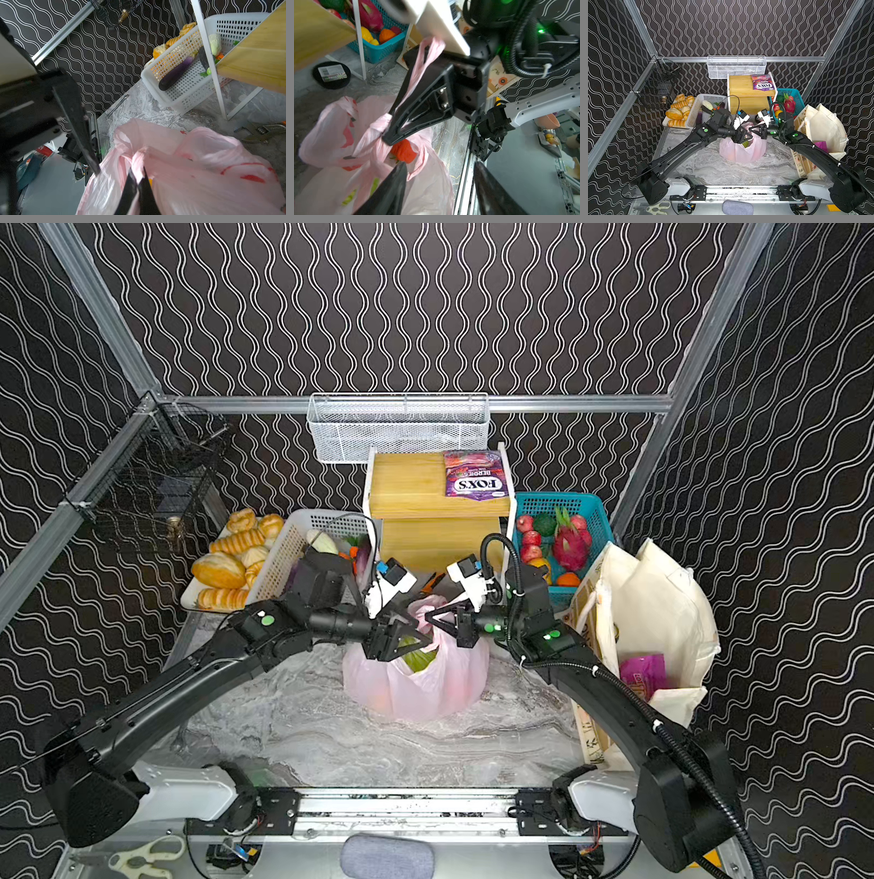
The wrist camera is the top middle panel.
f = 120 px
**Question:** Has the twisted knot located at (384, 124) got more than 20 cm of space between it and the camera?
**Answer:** No

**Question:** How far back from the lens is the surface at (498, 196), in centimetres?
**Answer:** 6.1 cm

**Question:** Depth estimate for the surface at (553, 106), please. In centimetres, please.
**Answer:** 29.7 cm

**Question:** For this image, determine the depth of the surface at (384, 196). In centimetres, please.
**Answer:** 6.6 cm

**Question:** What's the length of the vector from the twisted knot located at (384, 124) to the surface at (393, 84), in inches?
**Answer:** 14.0 in

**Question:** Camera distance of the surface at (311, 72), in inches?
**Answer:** 13.5 in

